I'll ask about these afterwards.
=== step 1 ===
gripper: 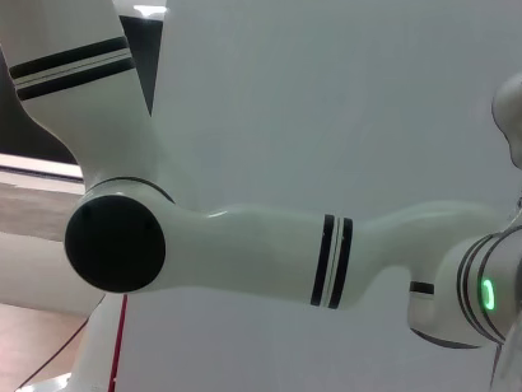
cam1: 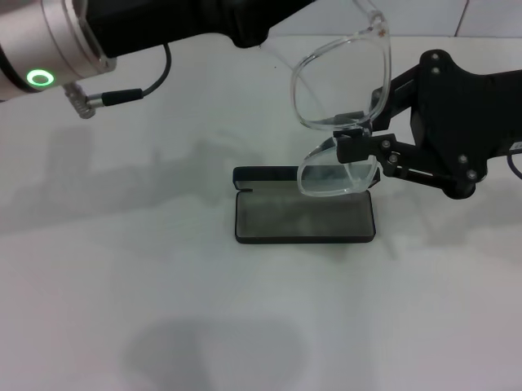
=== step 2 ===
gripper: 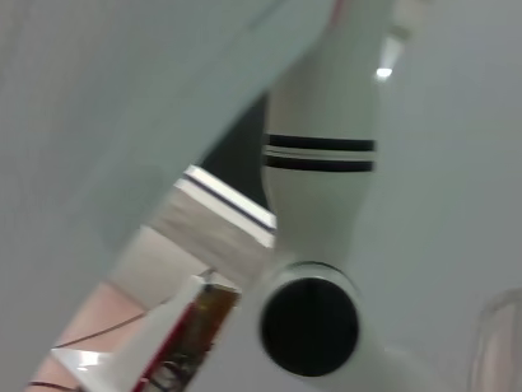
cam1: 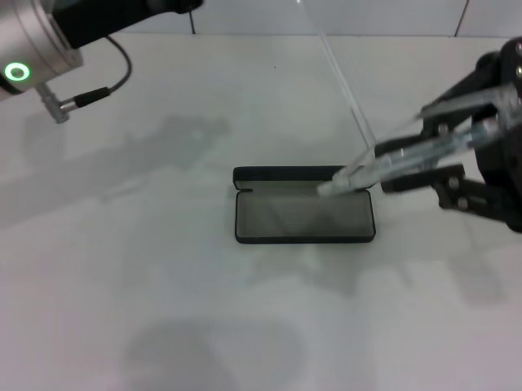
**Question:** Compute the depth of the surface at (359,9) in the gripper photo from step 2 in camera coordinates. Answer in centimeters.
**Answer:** 39.1 centimeters.

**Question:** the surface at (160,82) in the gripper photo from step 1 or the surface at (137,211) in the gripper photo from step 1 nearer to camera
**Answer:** The surface at (137,211) in the gripper photo from step 1.

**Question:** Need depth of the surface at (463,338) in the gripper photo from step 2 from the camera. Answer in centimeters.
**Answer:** 69.4 centimeters.

